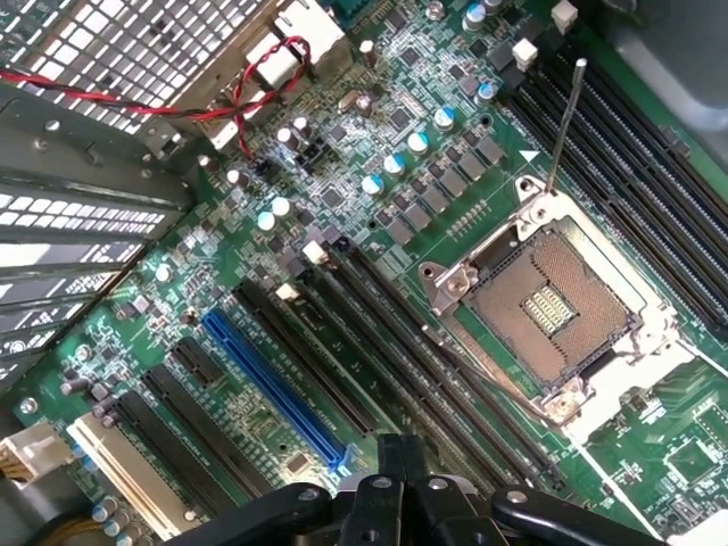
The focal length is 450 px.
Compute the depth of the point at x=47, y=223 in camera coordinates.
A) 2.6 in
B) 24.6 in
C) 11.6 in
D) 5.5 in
D
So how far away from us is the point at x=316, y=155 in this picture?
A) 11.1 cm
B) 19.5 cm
B
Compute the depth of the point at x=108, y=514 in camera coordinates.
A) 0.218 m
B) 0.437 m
A
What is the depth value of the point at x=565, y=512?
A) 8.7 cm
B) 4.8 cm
A
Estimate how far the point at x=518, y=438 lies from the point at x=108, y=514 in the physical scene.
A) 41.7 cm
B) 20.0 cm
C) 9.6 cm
B
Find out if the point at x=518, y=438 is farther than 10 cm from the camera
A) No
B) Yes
B
